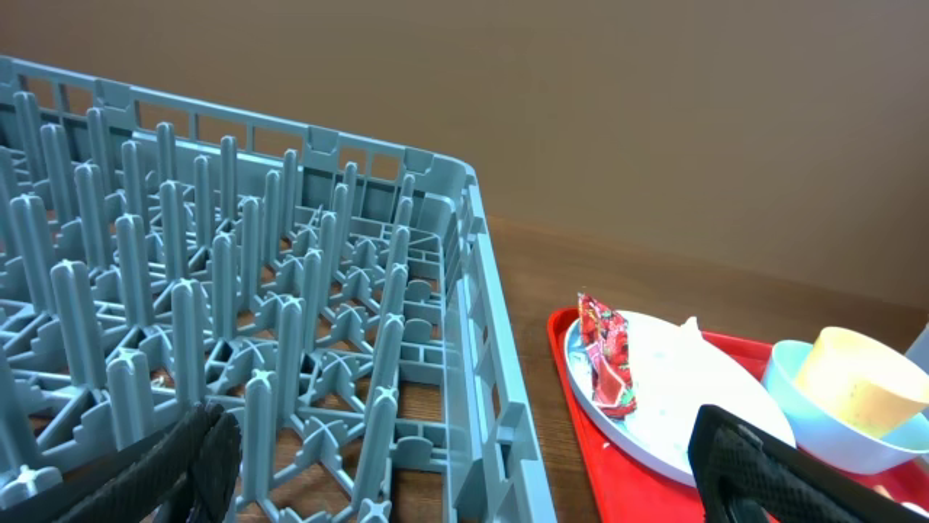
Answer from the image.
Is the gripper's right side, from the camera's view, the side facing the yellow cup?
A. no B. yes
B.
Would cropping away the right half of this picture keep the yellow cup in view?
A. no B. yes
A.
